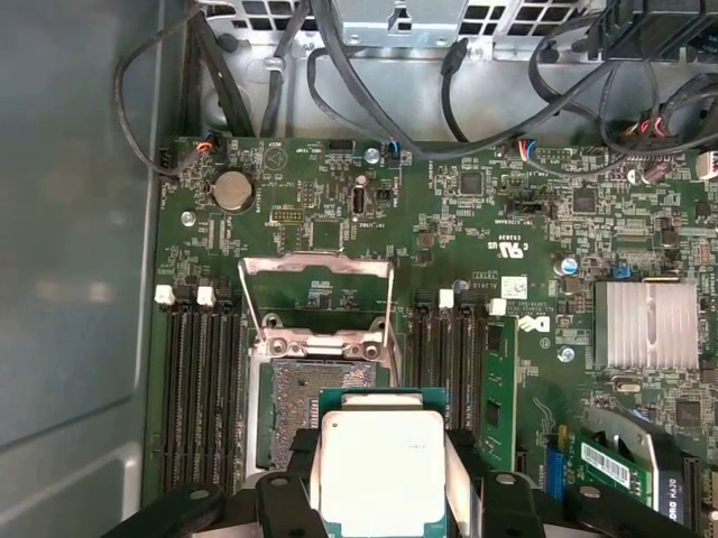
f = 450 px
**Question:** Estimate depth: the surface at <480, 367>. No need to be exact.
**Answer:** about 0.22 metres

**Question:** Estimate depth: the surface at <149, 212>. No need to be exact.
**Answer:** about 0.23 metres

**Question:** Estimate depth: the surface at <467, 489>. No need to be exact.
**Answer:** about 0.12 metres

